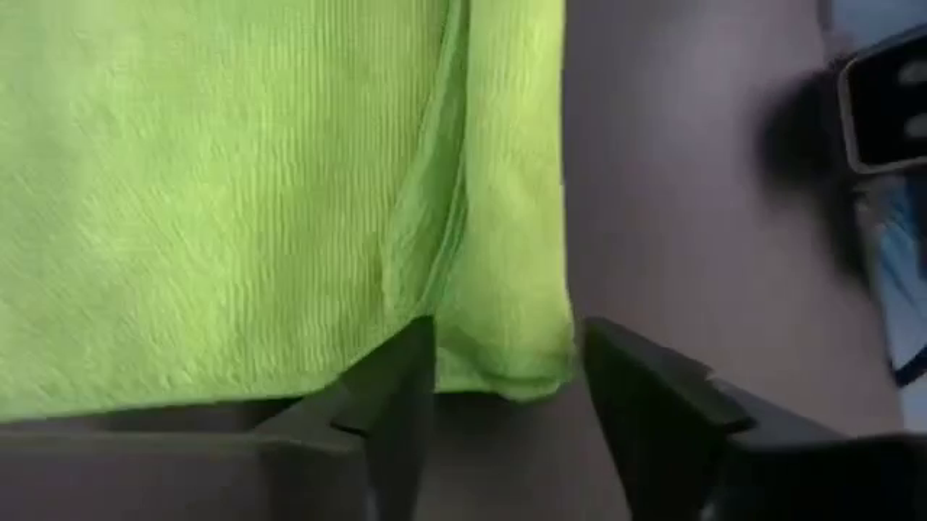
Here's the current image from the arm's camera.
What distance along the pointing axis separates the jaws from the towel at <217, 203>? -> The towel at <217, 203>: 1.0 cm.
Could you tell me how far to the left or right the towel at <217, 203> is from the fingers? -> About 6.8 cm left, I think.
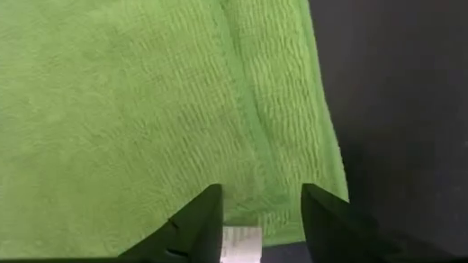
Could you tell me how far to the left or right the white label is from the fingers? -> About 0.7 cm left, I think.
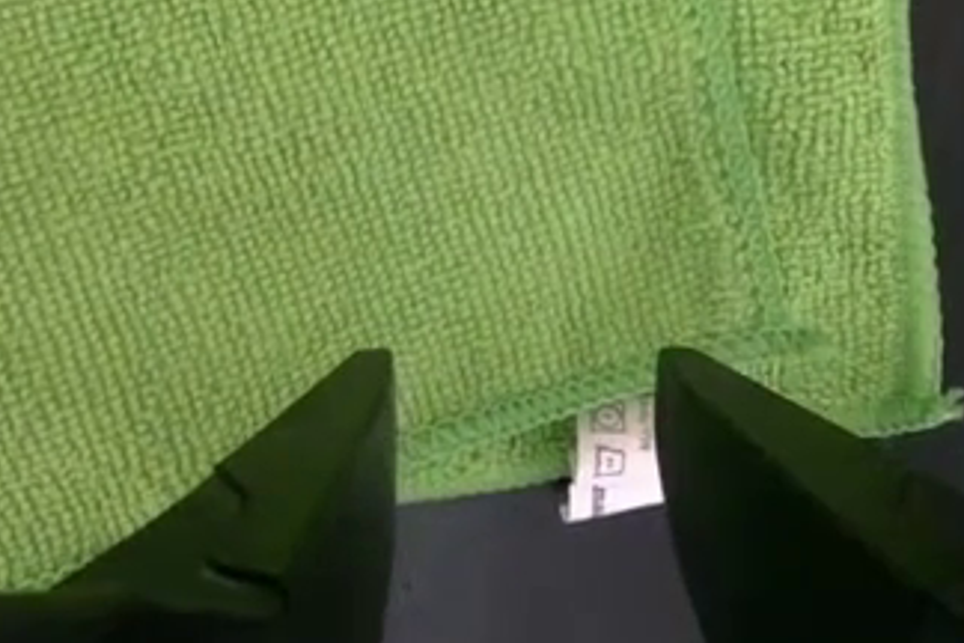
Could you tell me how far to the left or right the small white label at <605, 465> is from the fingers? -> About 1.6 cm right, I think.
